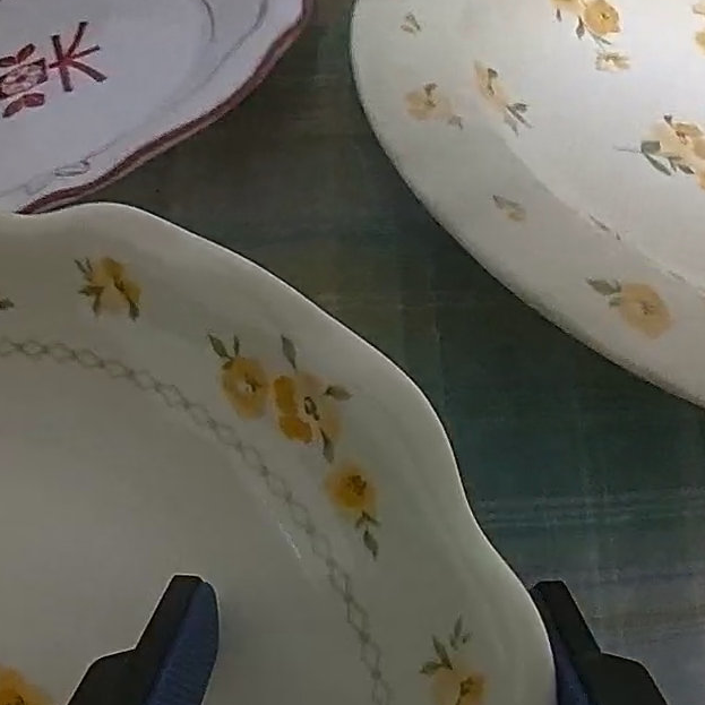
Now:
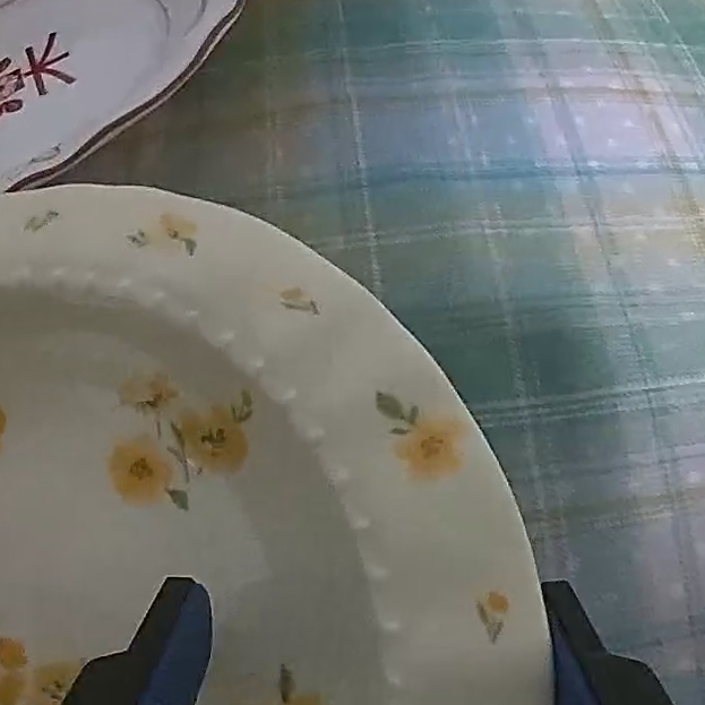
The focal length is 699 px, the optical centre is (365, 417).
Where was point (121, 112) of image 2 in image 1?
[164, 127]
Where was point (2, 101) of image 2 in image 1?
[22, 93]
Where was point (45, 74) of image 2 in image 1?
[72, 67]
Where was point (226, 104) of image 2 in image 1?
[274, 124]
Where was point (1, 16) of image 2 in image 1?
out of view
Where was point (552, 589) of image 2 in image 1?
on the gripper
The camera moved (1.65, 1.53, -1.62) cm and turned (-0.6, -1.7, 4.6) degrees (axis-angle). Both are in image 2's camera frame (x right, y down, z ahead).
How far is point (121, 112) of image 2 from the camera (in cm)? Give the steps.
Same point in image 1: (164, 127)
Lens distortion: too large to triangulate
Depth: about 15.7 cm
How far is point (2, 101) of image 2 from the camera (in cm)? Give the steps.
Same point in image 1: (22, 93)
Lens distortion: too large to triangulate
Depth: about 20.2 cm
